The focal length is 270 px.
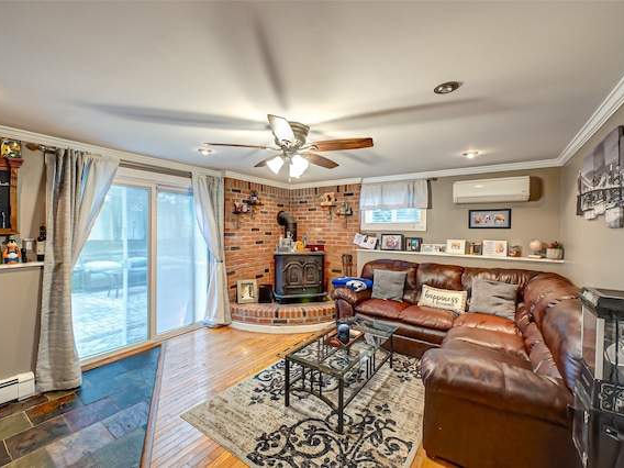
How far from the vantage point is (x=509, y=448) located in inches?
62.7

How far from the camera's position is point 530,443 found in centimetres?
154

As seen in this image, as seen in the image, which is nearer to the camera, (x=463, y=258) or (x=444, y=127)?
(x=444, y=127)

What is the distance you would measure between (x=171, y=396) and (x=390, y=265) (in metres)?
3.14

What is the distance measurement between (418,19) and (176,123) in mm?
1846

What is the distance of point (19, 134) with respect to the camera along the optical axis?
231cm

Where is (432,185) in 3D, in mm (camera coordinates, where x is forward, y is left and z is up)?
(4129, -1772, 725)

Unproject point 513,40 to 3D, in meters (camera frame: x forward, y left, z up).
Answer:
(1.23, -0.87, 0.84)

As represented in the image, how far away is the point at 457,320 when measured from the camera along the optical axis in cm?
310

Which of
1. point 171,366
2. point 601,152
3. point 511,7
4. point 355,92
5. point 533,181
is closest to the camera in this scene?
point 511,7

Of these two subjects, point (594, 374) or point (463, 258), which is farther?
point (463, 258)

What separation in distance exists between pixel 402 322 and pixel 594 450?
2.20 metres

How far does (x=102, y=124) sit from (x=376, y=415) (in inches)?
126

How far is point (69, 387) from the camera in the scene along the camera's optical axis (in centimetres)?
246

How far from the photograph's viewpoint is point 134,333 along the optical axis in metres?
3.31

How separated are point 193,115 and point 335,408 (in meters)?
2.45

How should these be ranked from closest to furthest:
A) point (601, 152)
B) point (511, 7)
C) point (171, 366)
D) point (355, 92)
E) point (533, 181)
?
point (511, 7)
point (355, 92)
point (601, 152)
point (171, 366)
point (533, 181)

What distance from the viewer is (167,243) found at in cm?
362

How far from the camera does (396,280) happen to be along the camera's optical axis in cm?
384

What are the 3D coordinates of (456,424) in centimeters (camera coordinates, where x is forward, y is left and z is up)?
(173, -89, -118)

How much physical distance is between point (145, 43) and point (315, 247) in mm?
3823

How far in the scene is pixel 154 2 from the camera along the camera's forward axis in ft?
3.24

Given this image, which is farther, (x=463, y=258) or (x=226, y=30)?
(x=463, y=258)
